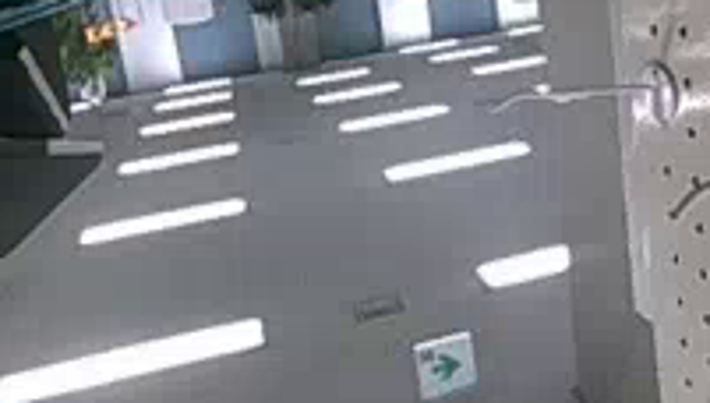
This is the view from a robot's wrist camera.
Prompt: Depth-wise, point (404, 196) or point (340, 362): which comes first?
Response: The closer one is point (340, 362).

Prompt: Is point (464, 281) more remote from the camera than point (199, 213)?
Response: no

Prompt: Please tell me the depth of point (121, 100) as seen from the camera. In m, please.
Response: Its depth is about 6.95 m.

Prompt: Guess how far point (351, 365) is from the lens. In m, please.
Response: Maybe 3.24 m.

Prompt: How far into the scene is point (312, 107), counting from the camera in m?
Response: Approximately 6.01 m.

